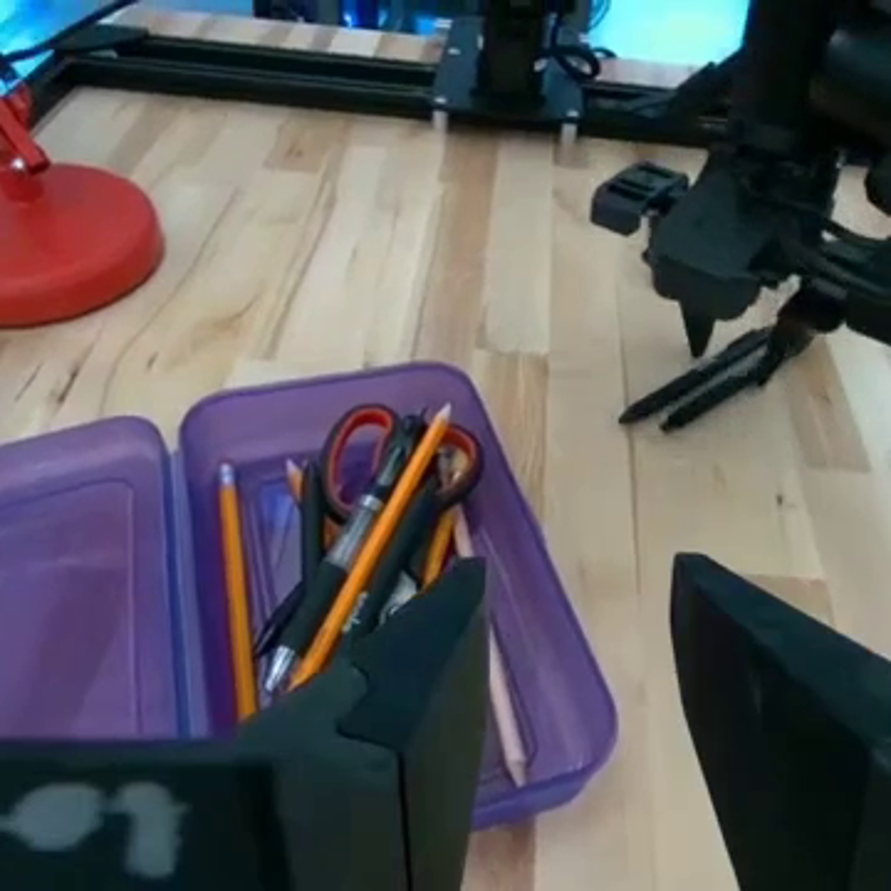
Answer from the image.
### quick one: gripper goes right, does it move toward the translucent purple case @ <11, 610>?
no

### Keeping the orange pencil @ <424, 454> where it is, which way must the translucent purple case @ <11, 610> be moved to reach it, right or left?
right

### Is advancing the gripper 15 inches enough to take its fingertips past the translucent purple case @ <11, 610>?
yes

